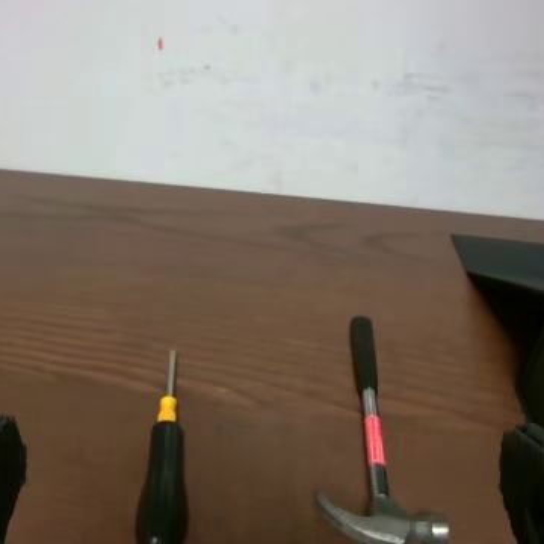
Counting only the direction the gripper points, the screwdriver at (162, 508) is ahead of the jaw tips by 3.7 inches.
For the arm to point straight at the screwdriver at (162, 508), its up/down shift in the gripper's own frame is 5.4 inches down.
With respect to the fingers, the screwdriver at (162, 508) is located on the left.
